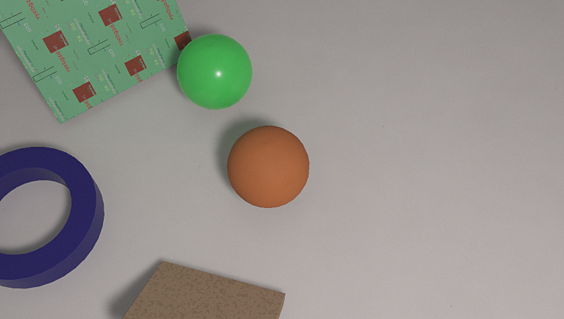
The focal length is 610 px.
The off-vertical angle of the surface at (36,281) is 0°.
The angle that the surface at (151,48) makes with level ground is 61°.
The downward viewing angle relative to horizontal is 62°.
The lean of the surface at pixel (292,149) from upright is 53°.
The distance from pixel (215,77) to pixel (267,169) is 3.9 inches.
